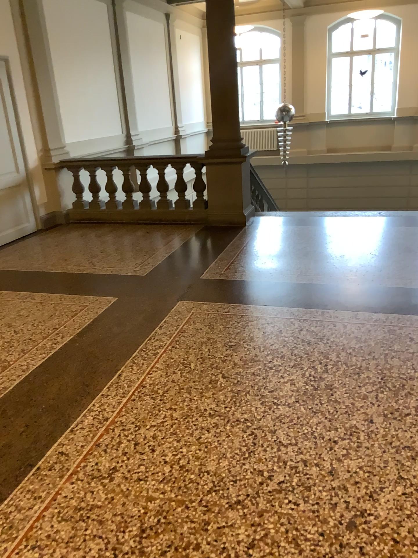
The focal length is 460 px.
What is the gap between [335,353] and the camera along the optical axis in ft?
9.37

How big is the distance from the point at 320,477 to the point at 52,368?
176 cm

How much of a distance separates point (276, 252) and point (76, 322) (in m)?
2.24

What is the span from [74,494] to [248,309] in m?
1.96

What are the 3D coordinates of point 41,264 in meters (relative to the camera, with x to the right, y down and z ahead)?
(-1.75, -0.10, 4.85)

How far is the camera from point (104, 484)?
1964 mm

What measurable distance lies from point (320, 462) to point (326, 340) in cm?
112

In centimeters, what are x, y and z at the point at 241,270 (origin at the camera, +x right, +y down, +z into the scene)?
(32, -2, 439)

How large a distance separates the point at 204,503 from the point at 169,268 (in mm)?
2899

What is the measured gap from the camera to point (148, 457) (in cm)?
210

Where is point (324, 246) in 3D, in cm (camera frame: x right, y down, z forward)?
(125, -29, 497)

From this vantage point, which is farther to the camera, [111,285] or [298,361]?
[111,285]

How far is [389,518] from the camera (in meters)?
1.72

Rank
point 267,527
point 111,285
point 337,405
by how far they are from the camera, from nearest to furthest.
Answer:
point 267,527 → point 337,405 → point 111,285

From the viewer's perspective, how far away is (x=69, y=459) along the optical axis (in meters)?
2.12

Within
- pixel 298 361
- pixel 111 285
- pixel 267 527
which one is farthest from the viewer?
pixel 111 285

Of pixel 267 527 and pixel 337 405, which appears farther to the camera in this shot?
pixel 337 405

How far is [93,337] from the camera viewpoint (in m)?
3.26

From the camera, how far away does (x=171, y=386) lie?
2.64 meters

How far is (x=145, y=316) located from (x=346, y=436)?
1837 millimetres

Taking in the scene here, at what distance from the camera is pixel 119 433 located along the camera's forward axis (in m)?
2.27

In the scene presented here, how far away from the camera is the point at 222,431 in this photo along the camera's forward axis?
2240mm
